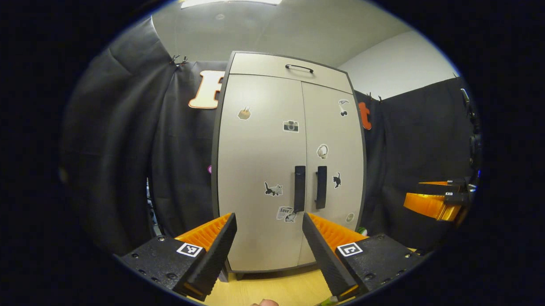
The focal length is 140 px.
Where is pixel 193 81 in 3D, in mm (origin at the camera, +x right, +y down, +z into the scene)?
(-465, -484, 639)

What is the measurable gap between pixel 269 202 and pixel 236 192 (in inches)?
3.89

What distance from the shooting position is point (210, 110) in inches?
26.10

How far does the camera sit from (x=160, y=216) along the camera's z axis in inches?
18.83

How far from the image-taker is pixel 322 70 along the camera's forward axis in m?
0.49

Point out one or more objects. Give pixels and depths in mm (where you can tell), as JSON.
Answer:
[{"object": "table", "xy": [270, 288]}, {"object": "cabinet", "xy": [234, 138], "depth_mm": 373}]

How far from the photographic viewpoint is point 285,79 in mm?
436

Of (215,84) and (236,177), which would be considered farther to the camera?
(215,84)

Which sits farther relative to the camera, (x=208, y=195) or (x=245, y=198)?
(x=208, y=195)

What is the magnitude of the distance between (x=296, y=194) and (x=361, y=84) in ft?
6.57

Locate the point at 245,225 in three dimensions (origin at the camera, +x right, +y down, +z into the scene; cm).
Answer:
(-7.6, 23.8, 35.6)

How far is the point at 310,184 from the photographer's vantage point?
41.9cm

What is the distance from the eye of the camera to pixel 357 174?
0.47 meters

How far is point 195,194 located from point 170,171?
187mm

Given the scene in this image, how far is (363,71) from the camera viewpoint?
1.38m

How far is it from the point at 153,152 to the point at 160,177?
0.465 feet

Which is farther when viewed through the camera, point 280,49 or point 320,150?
point 280,49

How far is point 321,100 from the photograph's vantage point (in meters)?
0.46
